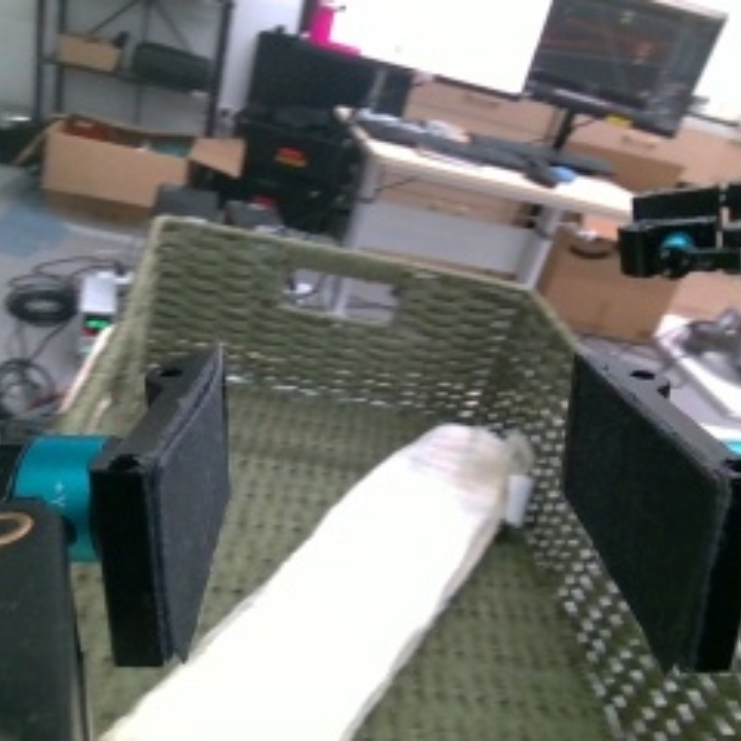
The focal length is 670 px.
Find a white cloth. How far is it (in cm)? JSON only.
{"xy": [291, 671], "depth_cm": 27.2}
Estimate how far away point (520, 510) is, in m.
0.39
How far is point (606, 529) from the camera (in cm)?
9.2
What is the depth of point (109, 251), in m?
2.32
